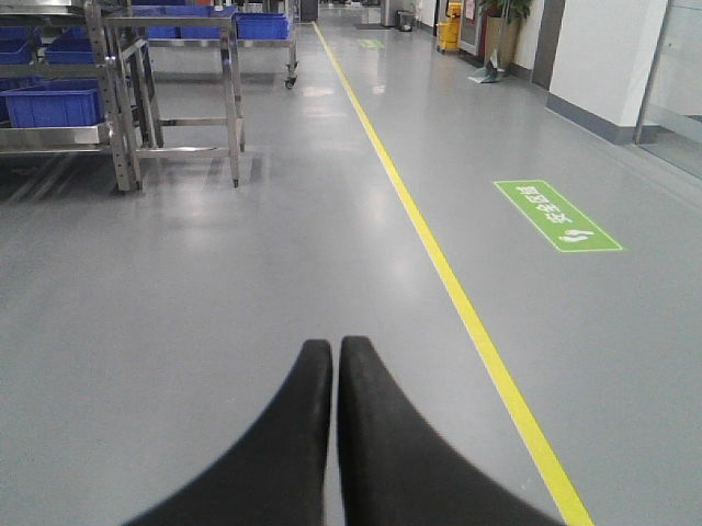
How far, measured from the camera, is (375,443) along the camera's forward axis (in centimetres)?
7.7

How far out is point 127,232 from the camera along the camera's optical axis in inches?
87.81

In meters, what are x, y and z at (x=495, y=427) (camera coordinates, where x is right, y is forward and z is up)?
(0.378, 1.321, -0.461)

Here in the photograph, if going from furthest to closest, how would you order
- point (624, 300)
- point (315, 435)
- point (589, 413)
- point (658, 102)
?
1. point (658, 102)
2. point (624, 300)
3. point (589, 413)
4. point (315, 435)

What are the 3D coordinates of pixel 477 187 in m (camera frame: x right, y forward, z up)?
(0.694, 2.717, 0.248)

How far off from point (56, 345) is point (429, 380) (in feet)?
3.51

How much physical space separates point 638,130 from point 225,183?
2515 millimetres

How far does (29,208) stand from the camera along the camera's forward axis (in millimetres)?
2433

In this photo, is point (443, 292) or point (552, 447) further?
point (443, 292)

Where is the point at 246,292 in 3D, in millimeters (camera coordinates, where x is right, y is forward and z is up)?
(-313, 1843, -185)

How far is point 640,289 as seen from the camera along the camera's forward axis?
6.195 feet

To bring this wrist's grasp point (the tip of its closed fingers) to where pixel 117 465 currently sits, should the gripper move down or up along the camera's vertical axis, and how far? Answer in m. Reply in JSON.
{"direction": "down", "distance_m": 0.477}

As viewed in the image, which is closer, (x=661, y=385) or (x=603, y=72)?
(x=661, y=385)

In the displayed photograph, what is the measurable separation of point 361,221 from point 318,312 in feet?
2.31

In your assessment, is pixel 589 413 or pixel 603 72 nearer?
pixel 589 413

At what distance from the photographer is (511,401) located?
139.9 cm

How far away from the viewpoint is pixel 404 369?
1500 mm

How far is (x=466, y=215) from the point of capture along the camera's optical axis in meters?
2.42

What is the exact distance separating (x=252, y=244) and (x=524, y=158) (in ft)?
5.88

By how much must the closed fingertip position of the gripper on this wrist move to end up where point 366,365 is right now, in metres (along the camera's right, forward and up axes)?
(0.005, -0.018, 0.006)

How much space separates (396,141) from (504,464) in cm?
243.0

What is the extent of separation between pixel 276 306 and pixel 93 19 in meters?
1.43

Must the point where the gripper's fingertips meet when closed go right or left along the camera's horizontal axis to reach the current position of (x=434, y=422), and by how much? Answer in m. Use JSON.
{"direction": "right", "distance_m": 0.235}

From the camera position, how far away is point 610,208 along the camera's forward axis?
2.52 m

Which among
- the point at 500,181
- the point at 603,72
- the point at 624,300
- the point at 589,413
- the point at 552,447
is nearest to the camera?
the point at 552,447

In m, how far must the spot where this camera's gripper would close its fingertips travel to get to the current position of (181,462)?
1.25

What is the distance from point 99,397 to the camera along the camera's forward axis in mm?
1401
